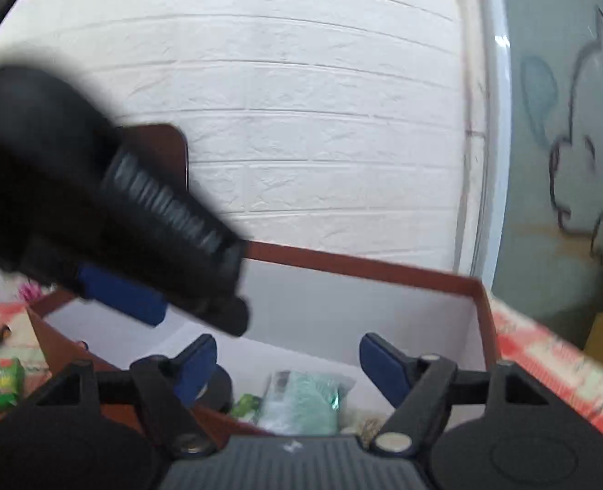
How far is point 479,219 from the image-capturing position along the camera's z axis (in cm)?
57.4

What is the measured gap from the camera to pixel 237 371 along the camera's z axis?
27.8cm

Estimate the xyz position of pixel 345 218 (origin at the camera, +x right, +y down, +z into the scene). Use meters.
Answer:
(0.067, -0.041, 0.518)

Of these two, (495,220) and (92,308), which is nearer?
(92,308)

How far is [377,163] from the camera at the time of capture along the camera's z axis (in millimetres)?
511

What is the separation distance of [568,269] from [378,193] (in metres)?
0.637

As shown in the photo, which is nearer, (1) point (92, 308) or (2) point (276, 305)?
(1) point (92, 308)

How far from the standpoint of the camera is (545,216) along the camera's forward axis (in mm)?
628

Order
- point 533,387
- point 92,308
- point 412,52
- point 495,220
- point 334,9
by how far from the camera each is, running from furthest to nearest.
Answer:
point 495,220, point 412,52, point 334,9, point 92,308, point 533,387

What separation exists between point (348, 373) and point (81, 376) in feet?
0.796

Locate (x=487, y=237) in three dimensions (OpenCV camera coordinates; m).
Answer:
(0.344, -0.017, 0.567)

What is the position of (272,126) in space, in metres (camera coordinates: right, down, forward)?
(-0.039, -0.164, 0.454)

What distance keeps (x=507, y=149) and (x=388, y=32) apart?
296 mm

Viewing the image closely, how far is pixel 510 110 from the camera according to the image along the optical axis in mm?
513

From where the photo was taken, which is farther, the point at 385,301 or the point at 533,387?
the point at 385,301

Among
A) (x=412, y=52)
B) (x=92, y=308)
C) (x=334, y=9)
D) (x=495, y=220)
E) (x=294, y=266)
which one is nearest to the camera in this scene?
(x=92, y=308)

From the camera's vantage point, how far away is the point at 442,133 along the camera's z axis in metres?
0.528

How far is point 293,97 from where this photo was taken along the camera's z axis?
1.481 feet

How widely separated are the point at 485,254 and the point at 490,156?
0.182 m

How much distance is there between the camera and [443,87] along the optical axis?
1.666ft

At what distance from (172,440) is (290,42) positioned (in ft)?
1.633

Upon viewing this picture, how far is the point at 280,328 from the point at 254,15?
41.8cm

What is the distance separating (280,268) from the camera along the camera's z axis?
28.5 cm
